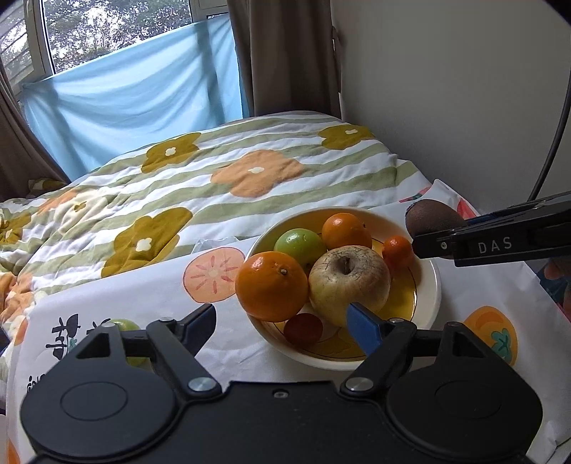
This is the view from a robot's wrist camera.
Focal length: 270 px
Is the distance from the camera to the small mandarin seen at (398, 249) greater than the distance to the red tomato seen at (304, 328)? Yes.
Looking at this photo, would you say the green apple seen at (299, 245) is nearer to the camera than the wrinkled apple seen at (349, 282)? No.
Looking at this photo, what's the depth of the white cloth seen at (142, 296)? 29.6 cm.
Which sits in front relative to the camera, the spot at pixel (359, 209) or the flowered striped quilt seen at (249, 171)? The spot at pixel (359, 209).
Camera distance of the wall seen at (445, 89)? 63.6 cm.
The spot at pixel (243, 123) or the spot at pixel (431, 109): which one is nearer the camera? The spot at pixel (431, 109).
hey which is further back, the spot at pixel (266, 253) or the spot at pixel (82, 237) The spot at pixel (82, 237).
